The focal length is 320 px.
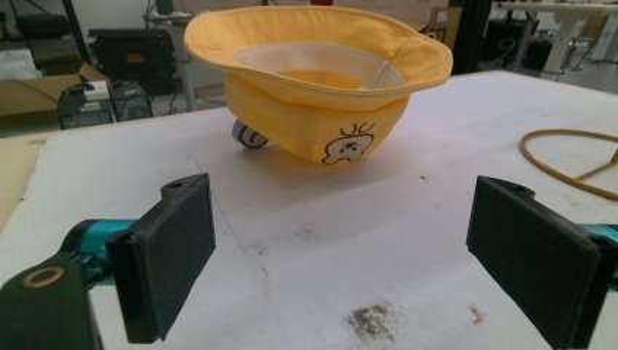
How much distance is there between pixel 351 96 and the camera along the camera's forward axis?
8.33 inches

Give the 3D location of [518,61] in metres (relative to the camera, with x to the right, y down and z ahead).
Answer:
(1.999, -1.083, 3.002)

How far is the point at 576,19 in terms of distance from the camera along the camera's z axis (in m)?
1.819

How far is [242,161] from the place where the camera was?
11.80 inches

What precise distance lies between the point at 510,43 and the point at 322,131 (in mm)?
3751

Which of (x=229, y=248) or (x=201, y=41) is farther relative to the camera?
(x=201, y=41)

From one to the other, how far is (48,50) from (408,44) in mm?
2849

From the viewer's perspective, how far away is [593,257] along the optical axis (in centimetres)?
5.9

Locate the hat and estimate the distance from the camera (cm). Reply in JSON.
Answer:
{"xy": [321, 88], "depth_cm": 20.3}

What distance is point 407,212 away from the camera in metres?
0.236

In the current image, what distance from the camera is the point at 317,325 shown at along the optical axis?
0.507 feet

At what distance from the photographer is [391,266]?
18.9cm

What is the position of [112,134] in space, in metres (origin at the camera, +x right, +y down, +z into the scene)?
(-0.216, -0.044, 0.346)

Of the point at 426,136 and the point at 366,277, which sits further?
the point at 426,136

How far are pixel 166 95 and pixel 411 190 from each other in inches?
99.28

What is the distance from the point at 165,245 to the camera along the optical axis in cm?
7.0

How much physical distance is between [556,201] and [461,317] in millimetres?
160

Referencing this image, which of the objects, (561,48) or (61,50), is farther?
(61,50)
